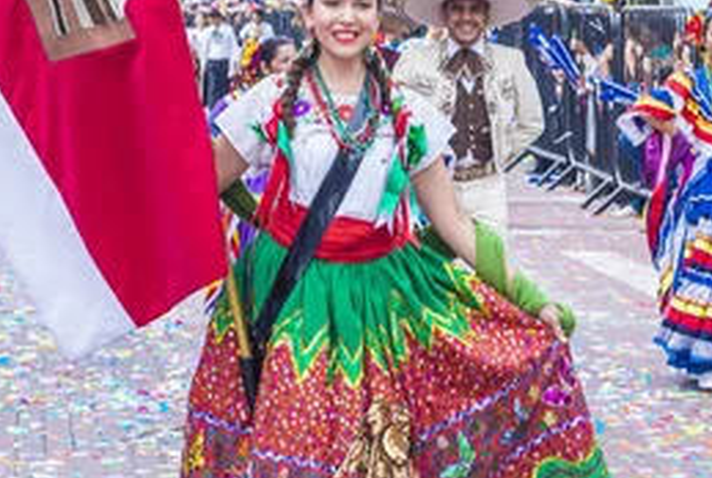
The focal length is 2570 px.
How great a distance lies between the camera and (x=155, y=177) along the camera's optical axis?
562cm

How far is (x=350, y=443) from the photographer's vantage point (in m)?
5.80

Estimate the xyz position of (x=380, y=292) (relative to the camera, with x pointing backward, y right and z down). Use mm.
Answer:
(-5995, 58, 125)

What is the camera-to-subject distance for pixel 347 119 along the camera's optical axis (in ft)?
20.0

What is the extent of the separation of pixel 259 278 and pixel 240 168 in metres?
0.26

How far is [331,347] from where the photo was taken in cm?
588

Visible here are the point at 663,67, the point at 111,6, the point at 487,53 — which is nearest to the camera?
the point at 111,6

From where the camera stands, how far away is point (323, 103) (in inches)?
240

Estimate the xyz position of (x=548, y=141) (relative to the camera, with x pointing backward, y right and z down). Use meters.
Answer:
(-25.98, 1.95, -0.99)

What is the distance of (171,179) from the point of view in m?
5.62

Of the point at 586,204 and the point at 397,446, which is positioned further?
the point at 586,204

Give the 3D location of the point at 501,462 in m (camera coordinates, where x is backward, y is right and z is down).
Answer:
(-6.07, 0.34, 0.53)

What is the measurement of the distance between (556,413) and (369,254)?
59 cm

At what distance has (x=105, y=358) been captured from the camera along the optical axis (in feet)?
41.8

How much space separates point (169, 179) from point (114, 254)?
21cm

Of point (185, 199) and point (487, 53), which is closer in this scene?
point (185, 199)

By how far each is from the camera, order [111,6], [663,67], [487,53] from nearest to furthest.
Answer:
1. [111,6]
2. [487,53]
3. [663,67]

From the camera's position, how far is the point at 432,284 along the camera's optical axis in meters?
6.11

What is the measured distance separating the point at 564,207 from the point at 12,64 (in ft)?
58.2

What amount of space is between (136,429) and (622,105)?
41.4ft

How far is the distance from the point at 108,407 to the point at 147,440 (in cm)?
94

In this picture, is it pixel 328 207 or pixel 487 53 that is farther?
pixel 487 53

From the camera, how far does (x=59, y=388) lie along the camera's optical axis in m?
11.8
